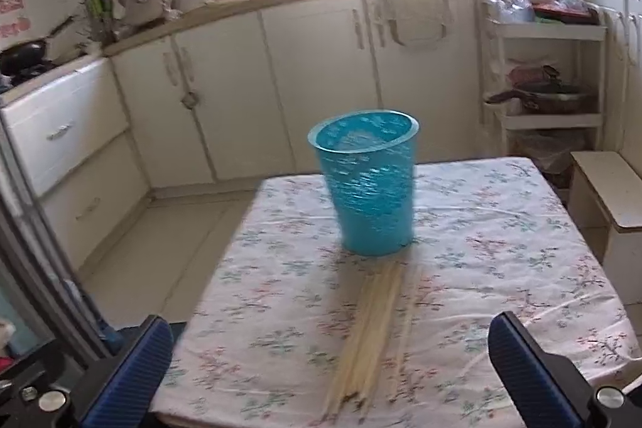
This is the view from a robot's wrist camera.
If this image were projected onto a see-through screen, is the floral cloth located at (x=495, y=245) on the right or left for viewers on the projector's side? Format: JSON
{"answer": "right"}
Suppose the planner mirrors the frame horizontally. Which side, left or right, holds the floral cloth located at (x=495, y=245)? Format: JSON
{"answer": "left"}
